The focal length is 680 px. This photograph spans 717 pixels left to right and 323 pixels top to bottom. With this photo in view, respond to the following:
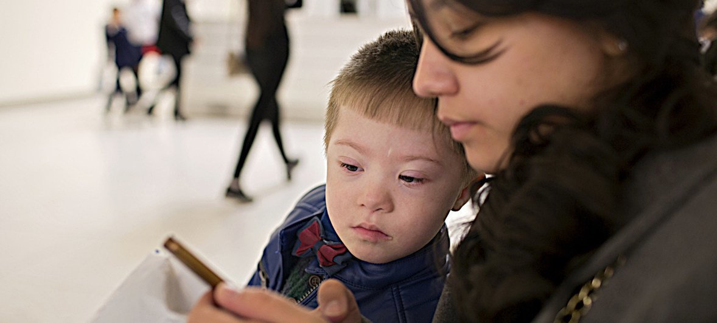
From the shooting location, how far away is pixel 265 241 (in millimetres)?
3004

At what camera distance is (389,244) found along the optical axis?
3.09 ft

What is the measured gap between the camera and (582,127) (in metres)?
0.58

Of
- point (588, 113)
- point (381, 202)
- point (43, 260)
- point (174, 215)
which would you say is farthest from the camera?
point (174, 215)

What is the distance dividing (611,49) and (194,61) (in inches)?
274

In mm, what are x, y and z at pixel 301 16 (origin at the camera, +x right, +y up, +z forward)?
(-599, 1523, 7125)

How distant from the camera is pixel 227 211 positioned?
11.5 feet

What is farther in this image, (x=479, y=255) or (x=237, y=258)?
(x=237, y=258)

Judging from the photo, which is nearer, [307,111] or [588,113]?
[588,113]

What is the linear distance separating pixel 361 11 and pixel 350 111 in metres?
8.04

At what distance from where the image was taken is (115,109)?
7.28 m

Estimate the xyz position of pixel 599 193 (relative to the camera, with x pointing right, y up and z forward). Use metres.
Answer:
(0.19, -0.03, 0.53)

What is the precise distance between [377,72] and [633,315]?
0.57 meters

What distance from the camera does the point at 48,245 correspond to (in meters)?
2.93

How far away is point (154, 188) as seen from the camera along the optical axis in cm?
391

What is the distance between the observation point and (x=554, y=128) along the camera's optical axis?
1.93 ft

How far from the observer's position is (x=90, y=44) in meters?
9.04

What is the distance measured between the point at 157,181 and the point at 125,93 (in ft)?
10.9

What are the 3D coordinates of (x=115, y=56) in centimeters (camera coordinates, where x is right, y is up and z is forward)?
(-249, 107, 693)

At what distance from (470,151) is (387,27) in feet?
20.3

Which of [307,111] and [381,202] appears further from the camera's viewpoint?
[307,111]

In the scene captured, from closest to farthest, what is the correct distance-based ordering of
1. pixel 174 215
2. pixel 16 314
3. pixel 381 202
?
pixel 381 202 < pixel 16 314 < pixel 174 215

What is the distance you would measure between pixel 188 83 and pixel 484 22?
274 inches
